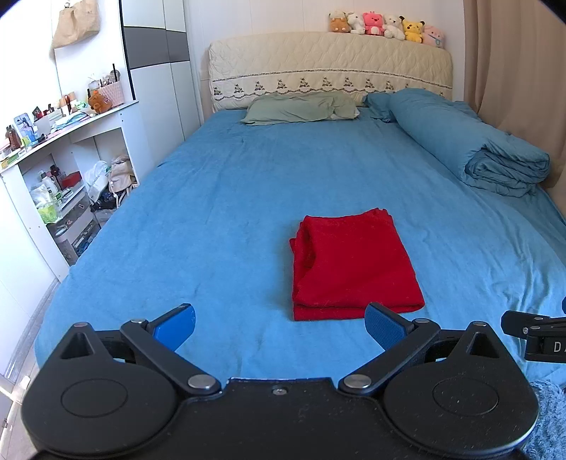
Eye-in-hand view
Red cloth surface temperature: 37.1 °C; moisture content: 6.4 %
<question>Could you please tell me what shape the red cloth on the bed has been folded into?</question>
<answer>It is folded into a roughly rectangular shape.</answer>
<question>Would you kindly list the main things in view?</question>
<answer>Bed, red cloth, pillow, blue duvet, plush toys, desk, curtain, gripper</answer>
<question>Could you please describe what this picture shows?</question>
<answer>A robot gripper faces a bed with a blue sheet, on which lie a folded red cloth, a greenish-grey pillow and a bundled blue duvet, with plush toys along the headboard and a cluttered desk to the left.</answer>
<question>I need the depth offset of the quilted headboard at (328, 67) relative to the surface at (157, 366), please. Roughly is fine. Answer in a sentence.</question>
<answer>Taking the surface at (157, 366) as the reference, the quilted headboard at (328, 67) is farther away by 135 centimeters.</answer>
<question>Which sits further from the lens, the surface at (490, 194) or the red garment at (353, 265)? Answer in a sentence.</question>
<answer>Measured from the camera, the farther of the red garment at (353, 265) and the surface at (490, 194) is the surface at (490, 194).</answer>
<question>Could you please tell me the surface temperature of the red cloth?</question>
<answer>The surface temperature of the red cloth is 37.1 °C.</answer>
